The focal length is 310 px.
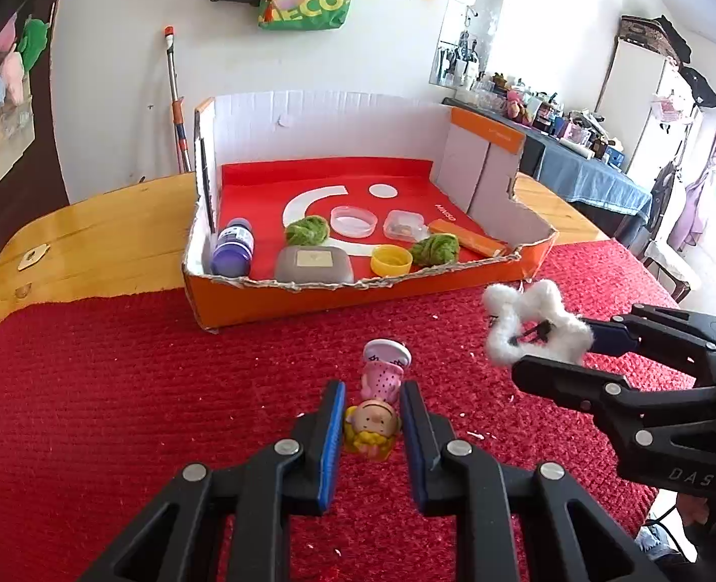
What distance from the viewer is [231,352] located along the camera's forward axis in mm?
170

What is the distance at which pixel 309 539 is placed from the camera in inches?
4.02

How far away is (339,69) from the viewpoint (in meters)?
1.062

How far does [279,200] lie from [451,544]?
31.5 centimetres

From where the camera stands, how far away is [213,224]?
0.835 ft

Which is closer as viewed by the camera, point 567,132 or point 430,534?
point 430,534

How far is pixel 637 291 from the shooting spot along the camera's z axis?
294mm

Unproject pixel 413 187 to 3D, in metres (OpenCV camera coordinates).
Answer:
(0.067, -0.128, 0.364)

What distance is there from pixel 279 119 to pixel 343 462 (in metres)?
0.317

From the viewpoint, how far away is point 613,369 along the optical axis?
192 millimetres

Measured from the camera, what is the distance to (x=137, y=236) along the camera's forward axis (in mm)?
251

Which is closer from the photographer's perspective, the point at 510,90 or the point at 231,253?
the point at 231,253

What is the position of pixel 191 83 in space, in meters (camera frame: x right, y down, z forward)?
(-0.662, -0.826, 0.885)

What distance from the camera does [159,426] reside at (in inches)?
5.01

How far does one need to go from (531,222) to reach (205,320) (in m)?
0.279

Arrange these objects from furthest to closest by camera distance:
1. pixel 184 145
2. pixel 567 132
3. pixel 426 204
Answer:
pixel 567 132 > pixel 184 145 > pixel 426 204

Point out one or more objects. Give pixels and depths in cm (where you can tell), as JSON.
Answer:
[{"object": "counter", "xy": [94, 234]}, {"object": "red cloth", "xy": [119, 390], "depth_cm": 13.6}, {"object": "doll", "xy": [373, 423], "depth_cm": 10.1}, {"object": "cardboard tray", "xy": [352, 297]}]

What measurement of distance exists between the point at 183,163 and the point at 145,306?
1.151 metres
